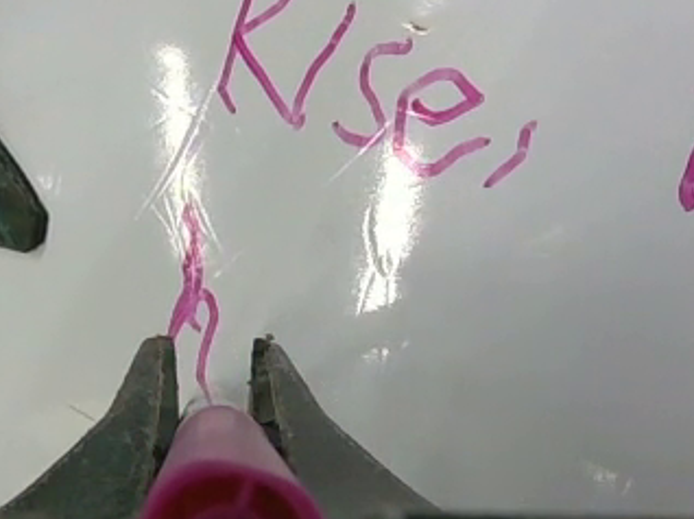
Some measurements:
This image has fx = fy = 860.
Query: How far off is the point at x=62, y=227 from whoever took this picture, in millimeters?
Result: 230 millimeters
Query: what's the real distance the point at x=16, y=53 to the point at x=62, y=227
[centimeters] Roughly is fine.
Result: 5 centimeters
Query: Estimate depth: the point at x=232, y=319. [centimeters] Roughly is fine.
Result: 21 centimeters
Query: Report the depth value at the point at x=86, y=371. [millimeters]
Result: 235 millimeters
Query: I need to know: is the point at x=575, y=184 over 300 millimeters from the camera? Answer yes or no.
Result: No
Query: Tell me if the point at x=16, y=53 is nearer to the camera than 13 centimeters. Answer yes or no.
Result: No
